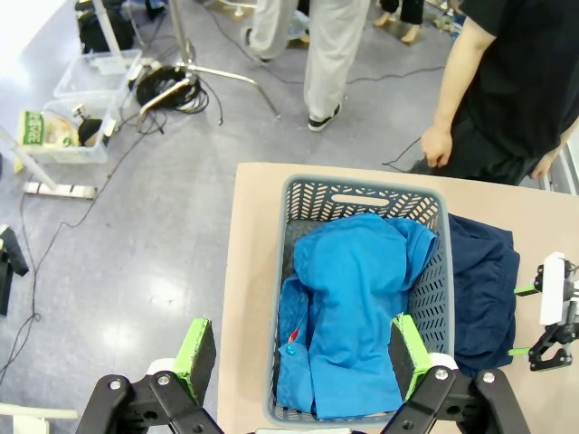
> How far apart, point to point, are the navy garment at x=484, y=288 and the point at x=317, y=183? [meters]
0.32 meters.
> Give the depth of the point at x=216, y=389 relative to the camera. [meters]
1.13 meters.
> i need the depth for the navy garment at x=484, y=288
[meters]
0.45 meters.
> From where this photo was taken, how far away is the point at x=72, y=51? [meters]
1.96 meters.
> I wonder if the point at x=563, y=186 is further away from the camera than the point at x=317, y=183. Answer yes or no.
Yes.
